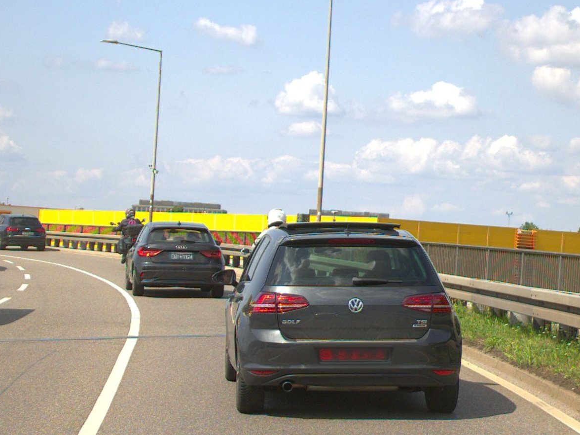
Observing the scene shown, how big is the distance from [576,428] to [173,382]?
4490 mm

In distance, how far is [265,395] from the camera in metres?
12.3

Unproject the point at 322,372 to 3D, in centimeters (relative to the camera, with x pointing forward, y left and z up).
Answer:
(1197, -23, -109)

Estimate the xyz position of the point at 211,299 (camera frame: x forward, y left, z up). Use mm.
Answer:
(30029, 1385, -1451)

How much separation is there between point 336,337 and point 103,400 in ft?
9.35

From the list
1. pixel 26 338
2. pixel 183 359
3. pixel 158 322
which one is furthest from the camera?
pixel 158 322

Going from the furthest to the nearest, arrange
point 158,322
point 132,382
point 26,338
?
point 158,322 > point 26,338 > point 132,382

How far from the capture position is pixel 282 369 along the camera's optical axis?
1203cm

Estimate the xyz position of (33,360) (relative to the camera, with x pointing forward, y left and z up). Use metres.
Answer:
(17.50, 2.65, -1.47)

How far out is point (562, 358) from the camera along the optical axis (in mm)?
15994

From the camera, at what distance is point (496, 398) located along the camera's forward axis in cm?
1445

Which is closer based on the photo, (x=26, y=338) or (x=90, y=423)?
(x=90, y=423)

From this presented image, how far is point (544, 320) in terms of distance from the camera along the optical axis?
66.3ft

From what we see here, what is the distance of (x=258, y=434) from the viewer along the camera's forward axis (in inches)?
473

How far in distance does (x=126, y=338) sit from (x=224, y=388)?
19.7 ft

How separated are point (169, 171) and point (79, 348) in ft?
171

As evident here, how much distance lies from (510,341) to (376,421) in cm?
597

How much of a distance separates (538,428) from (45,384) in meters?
5.04

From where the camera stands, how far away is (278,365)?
12163mm

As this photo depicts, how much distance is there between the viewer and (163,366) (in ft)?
56.6

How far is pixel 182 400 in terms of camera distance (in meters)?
14.0

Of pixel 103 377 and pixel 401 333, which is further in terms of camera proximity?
pixel 103 377

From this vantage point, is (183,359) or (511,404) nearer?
(511,404)
